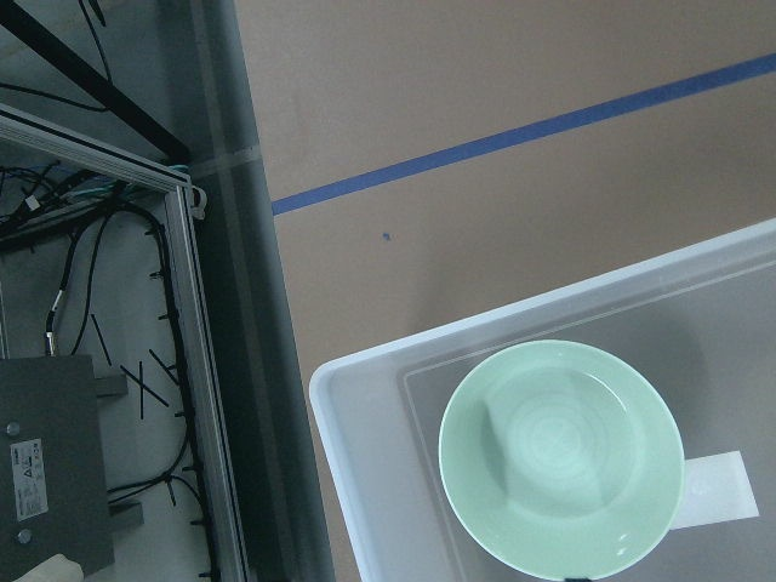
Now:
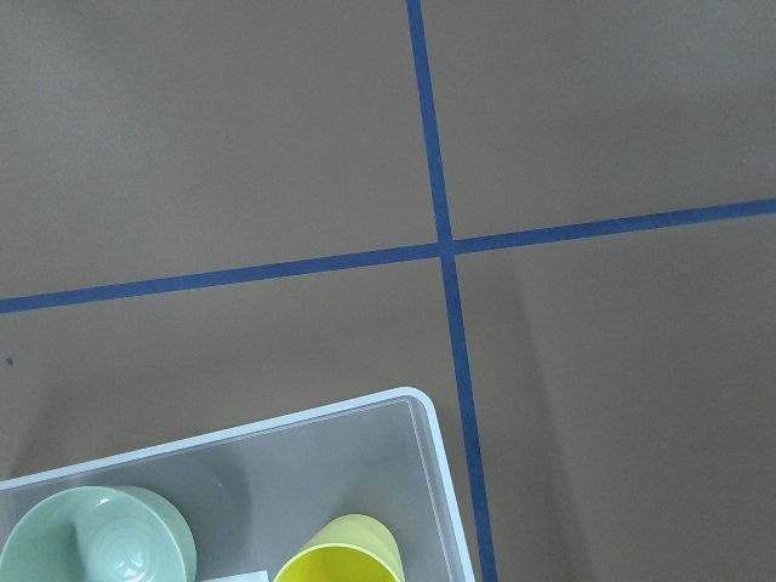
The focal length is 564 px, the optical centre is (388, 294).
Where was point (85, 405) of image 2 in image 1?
[479, 274]
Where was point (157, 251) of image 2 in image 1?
[545, 88]
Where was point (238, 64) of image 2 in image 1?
out of view
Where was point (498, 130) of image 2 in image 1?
out of view
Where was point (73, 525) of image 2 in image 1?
[486, 407]
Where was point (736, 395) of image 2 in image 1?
out of view
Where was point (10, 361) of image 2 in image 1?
[387, 236]
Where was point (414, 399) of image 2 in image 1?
out of view
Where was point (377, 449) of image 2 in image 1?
out of view
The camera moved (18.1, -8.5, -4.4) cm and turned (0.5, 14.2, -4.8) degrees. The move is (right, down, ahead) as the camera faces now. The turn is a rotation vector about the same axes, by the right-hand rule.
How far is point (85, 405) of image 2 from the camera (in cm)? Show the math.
In image 1: (479, 274)
Lens distortion: small
Without the rotation = (479, 274) rotated by (-0.5, -14.2, 4.8) degrees = (340, 281)
Disparity in x = 340 - 85 = 255 px
Pixels from centre = 340 - 388 = -48 px
Depth = (focal length * move right - pixels from centre * move ahead) / disparity = (564 * 18.1 - (-48) * (-4.4)) / 255 = (10208.4 - 211.2) / 255 = 9997.2 / 255 = 39.2 cm
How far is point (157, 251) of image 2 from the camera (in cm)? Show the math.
In image 1: (545, 88)
Lens distortion: small
Without the rotation = (545, 88) rotated by (-0.5, -14.2, 4.8) degrees = (417, 109)
Disparity in x = 417 - 157 = 260 px
Pixels from centre = 417 - 388 = 29 px
Depth = (focal length * move right - pixels from centre * move ahead) / disparity = (564 * 18.1 - 29 * (-4.4)) / 260 = (10208.4 - (-127.6)) / 260 = 10336 / 260 = 39.8 cm
